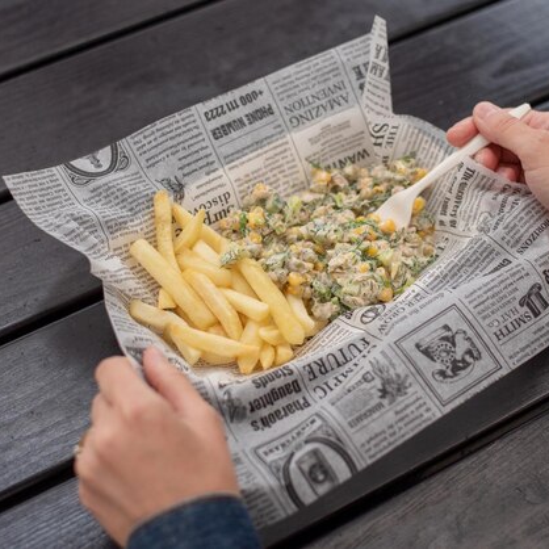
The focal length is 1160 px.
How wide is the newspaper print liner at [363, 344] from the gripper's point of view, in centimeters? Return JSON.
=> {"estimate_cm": 34.4}
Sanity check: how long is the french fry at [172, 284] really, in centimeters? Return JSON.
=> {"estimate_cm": 7.7}
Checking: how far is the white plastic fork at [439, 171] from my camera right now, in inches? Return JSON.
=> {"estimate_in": 33.7}
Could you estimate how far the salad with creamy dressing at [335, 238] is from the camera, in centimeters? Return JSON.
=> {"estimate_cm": 83.7}
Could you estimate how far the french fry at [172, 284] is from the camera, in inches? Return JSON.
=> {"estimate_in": 31.2}
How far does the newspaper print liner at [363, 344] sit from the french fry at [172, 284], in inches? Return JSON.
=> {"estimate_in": 5.4}
